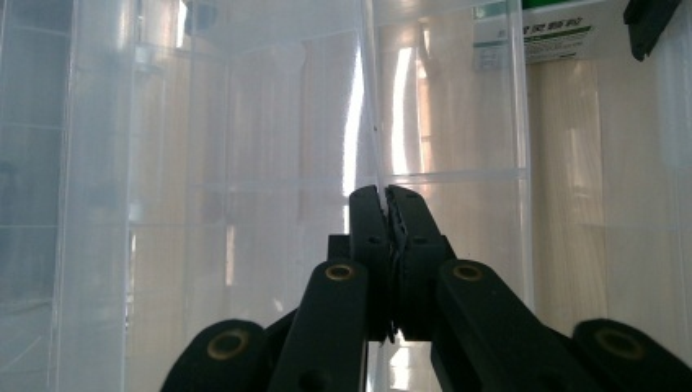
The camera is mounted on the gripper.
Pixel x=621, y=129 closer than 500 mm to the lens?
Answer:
yes
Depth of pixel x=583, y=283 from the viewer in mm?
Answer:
249 mm
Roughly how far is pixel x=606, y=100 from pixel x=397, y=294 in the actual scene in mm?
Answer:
256 mm
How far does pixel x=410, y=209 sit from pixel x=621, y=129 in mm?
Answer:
236 mm
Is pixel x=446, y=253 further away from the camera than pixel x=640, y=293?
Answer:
no
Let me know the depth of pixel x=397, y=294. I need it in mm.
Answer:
86 mm
